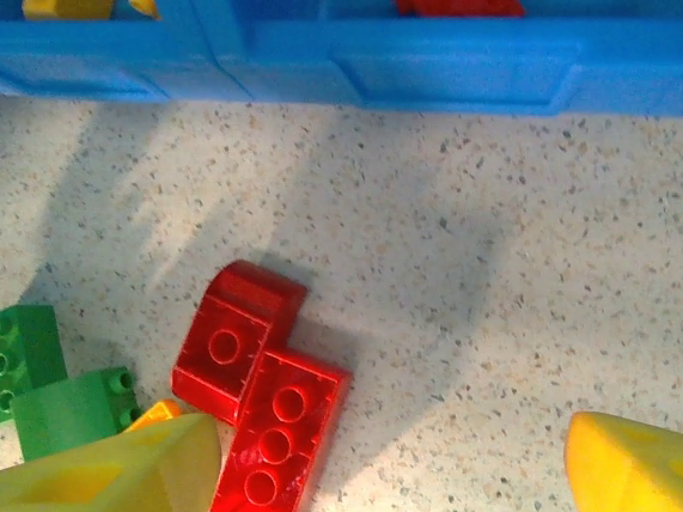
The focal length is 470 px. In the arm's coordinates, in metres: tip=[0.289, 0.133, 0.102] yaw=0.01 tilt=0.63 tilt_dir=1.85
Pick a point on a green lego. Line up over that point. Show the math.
Green lego: pixel (67, 414)
Spot straight below the gripper: (435, 387)
Gap right in the image ≈ -0.141 m
Gap up in the image ≈ -0.010 m
Image right, in the arm's axes = (cos(yaw), sin(yaw)) = (cos(0.01), sin(0.01)) = (1.000, 0.010)
Image up, in the arm's axes = (-sin(yaw), cos(yaw)) = (-0.010, 1.000)
Move = gap right · image right + gap up · image up = -0.141 · (1.000, 0.010) + (-0.010) · (-0.010, 1.000) = (-0.141, -0.011) m
Target = tip + move = (0.289, 0.133) + (-0.141, -0.011) = (0.148, 0.122) m
Distance to move = √((-0.141)² + (-0.011)²) = 0.141 m
Lined up before the move (within 0.02 m)? 0.141 ≥ 0.02, so no
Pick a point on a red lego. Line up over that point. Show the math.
Red lego: pixel (278, 456)
Spot straight below the gripper: (435, 387)
Gap right in the image ≈ -0.056 m
Gap up in the image ≈ -0.023 m
Image right, in the arm's axes = (cos(yaw), sin(yaw)) = (cos(0.01), sin(0.01)) = (1.000, 0.010)
Image up, in the arm's axes = (-sin(yaw), cos(yaw)) = (-0.010, 1.000)
Move = gap right · image right + gap up · image up = -0.056 · (1.000, 0.010) + (-0.023) · (-0.010, 1.000) = (-0.056, -0.024) m
Target = tip + move = (0.289, 0.133) + (-0.056, -0.024) = (0.233, 0.109) m
Distance to move = √((-0.056)² + (-0.024)²) = 0.061 m
Lined up before the move (within 0.02 m)? 0.061 ≥ 0.02, so no
